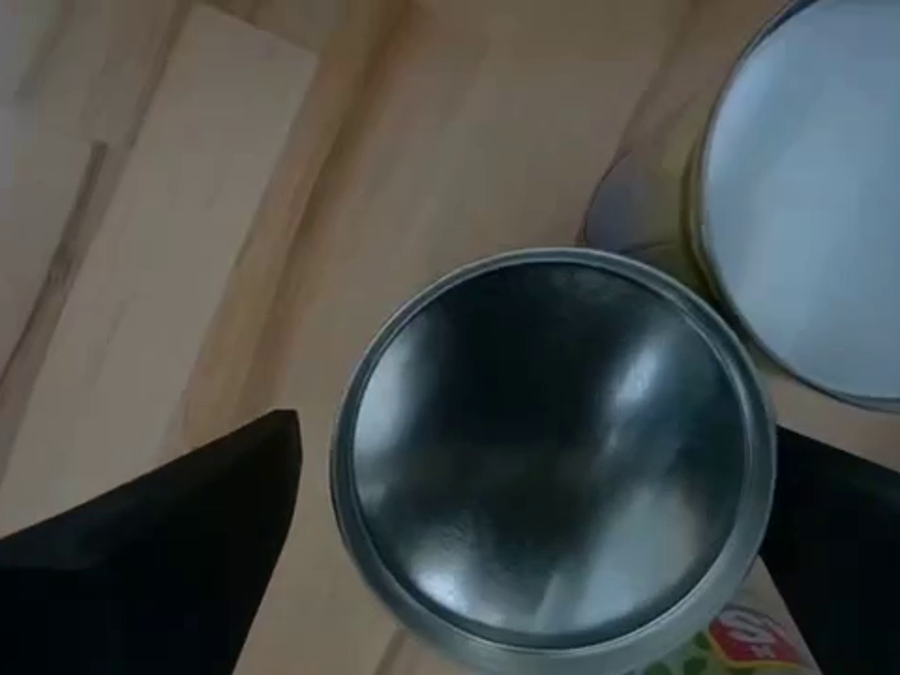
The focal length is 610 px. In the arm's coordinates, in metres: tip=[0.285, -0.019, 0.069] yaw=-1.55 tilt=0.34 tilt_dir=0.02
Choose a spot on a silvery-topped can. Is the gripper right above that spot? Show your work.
Silvery-topped can: at (554, 460)
Where the gripper would land: (529, 448)
Error right in the image ≈ 0.001 m
Error up in the image ≈ 0.002 m
Image right, in the arm's axes = (cos(yaw), sin(yaw)) = (cos(-1.55), sin(-1.55)) = (0.021, -1.000)
Image up, in the arm's axes = (-sin(yaw), cos(yaw)) = (1.000, 0.021)
Move = error right × image right + error up × image up = 0.001 × (0.021, -1.000) + 0.002 × (1.000, 0.021) = (0.002, -0.001) m
Target = tip + move = (0.285, -0.019) + (0.002, -0.001) = (0.287, -0.020) m
Distance to move = √(0.002² + (-0.001)²) = 0.002 m
Lined up (within 0.02 m)? 0.002 < 0.02, so yes
